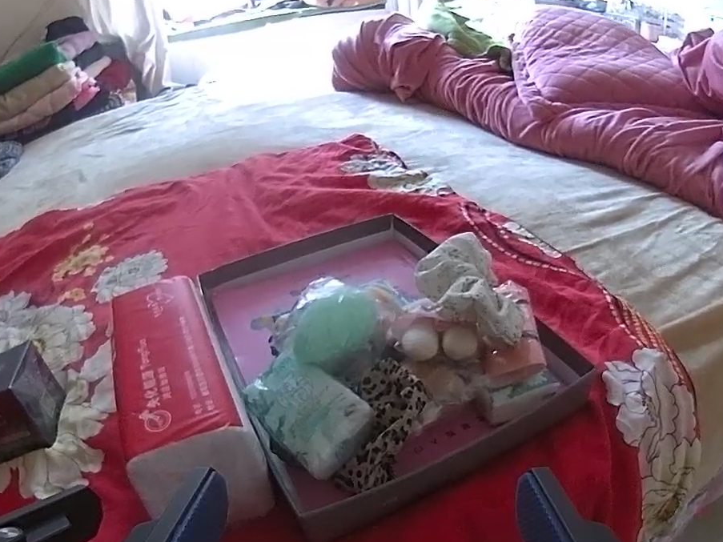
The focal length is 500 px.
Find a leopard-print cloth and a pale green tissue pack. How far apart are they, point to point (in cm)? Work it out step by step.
Leopard-print cloth: pixel (386, 428), depth ≈ 28.8 cm
Pale green tissue pack: pixel (310, 412), depth ≈ 28.4 cm
Offset across the image ≈ 4.5 cm
Depth offset = 28.8 - 28.4 = 0.4 cm
Straight-line distance = √(offset across the image² + depth offset²) = √(4.5² + 0.4²) = 4.5 cm
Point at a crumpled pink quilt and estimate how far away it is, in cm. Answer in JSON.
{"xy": [626, 108], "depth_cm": 71.5}
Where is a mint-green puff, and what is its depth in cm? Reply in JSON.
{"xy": [334, 320], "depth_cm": 29.9}
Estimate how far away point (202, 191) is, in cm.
72.3
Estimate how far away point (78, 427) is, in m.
0.36
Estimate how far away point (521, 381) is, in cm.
32.5
